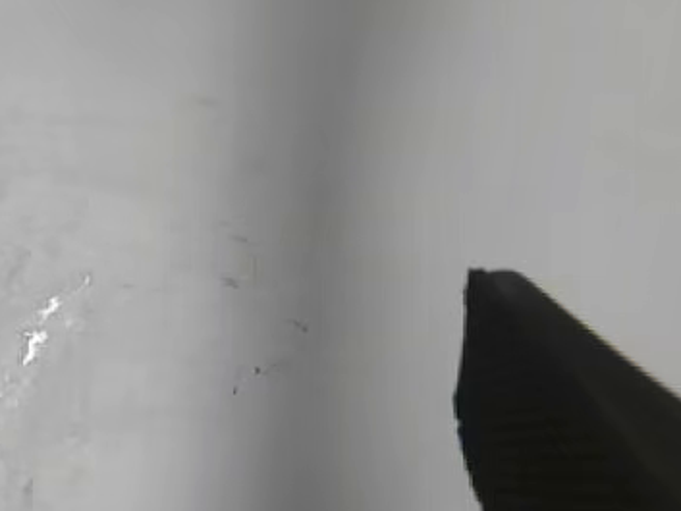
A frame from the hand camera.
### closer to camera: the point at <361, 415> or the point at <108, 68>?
the point at <108, 68>

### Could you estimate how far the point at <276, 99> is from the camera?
300 millimeters

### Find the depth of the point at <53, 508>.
324 millimeters

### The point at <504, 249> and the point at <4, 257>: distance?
164 millimeters

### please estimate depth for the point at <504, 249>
326 millimeters

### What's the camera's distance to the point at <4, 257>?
299 millimeters

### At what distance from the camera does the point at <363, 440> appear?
335 millimeters

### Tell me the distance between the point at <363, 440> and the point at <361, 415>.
9 millimeters

